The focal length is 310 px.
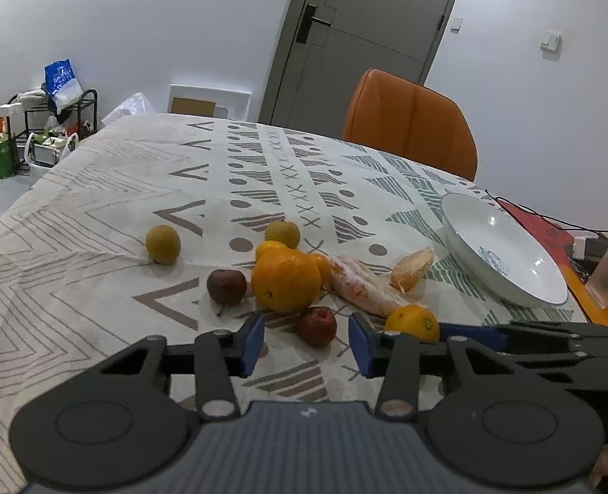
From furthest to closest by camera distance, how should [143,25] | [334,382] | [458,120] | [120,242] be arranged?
1. [143,25]
2. [458,120]
3. [120,242]
4. [334,382]

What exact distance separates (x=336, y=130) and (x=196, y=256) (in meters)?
1.687

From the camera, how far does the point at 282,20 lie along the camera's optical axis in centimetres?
127.2

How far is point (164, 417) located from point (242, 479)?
0.023 meters

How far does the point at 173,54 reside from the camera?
1285mm

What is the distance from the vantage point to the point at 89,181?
9.65 inches

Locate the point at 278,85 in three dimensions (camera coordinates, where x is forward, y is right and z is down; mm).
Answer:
(1510, -141, -890)

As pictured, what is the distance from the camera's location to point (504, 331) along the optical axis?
0.162 m

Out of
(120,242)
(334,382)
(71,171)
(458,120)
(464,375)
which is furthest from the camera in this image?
(458,120)

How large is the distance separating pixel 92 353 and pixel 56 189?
7.69 inches

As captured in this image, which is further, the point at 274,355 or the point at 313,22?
the point at 313,22

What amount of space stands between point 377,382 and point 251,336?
3.95 inches

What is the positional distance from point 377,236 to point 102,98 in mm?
1837

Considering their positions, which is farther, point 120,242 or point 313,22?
point 313,22

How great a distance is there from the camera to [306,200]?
1.021 feet

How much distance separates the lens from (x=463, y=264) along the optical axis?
295 millimetres

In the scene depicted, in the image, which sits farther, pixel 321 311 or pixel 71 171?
pixel 71 171

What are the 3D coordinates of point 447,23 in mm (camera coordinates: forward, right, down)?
(1298, 849, -1341)

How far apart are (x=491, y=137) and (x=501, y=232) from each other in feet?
3.278

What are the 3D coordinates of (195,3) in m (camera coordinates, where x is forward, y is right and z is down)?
(1.127, -0.570, -1.266)

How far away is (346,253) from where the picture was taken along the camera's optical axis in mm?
267

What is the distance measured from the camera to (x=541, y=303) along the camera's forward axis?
238mm

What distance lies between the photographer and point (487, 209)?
390 millimetres
